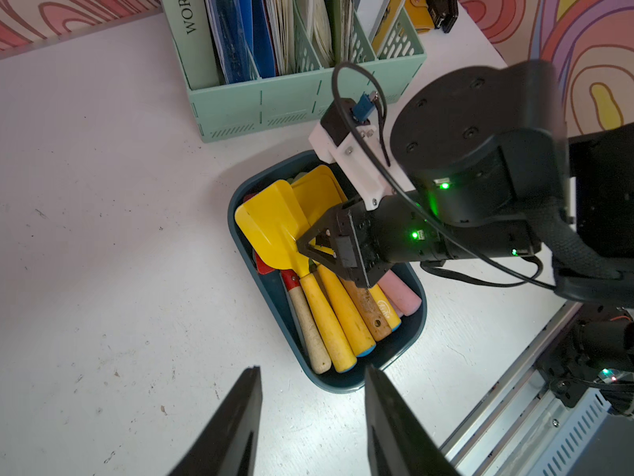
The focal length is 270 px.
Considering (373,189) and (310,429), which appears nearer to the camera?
(373,189)

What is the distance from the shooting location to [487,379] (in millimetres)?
380

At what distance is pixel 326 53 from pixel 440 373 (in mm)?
452

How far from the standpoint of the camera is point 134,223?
32.5 cm

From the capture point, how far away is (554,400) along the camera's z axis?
0.390 metres

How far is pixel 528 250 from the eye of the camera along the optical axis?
0.160m

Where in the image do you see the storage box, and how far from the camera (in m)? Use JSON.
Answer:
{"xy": [337, 387], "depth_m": 0.272}

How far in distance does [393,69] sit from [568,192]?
1.026ft

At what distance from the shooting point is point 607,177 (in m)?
0.128

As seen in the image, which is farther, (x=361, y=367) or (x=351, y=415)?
(x=351, y=415)

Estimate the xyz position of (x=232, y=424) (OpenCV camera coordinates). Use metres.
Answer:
(-0.021, 0.044, 0.068)

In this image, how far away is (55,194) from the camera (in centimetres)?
31.3

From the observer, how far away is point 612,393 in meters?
0.404

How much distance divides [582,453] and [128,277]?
2.100 feet

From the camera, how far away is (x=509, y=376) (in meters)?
0.388

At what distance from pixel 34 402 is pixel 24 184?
9.04 inches

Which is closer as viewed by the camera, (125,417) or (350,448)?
(125,417)

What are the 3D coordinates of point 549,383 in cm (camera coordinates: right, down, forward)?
(33.4, 19.6, 39.3)
